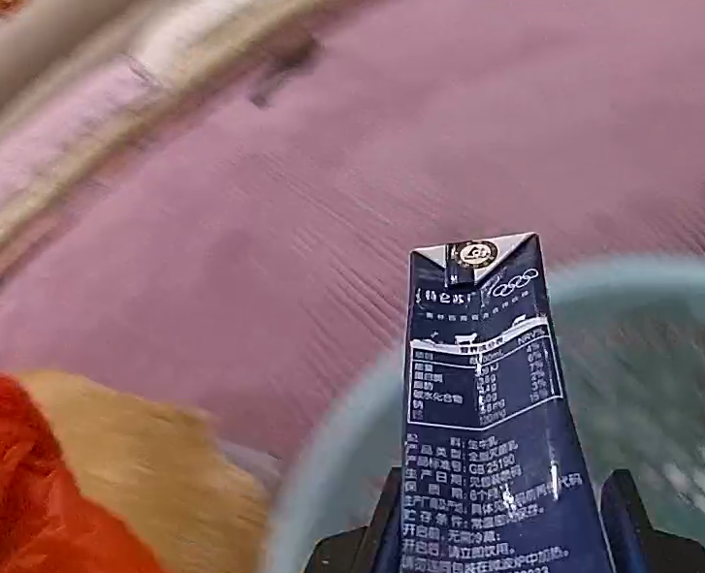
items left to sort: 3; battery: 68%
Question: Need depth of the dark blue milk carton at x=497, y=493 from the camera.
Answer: 9.9 cm.

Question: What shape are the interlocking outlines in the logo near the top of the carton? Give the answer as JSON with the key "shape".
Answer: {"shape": "circle"}

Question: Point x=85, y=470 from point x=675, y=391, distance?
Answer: 32.2 cm.

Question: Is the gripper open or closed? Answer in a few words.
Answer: Partly open, around the carton

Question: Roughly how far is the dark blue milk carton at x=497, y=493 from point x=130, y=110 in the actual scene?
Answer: 164.1 cm.

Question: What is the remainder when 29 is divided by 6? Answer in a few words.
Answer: The remainder is 5

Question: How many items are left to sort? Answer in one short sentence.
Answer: There are 3 items left to sort.

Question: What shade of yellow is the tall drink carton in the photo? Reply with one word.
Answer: Blue

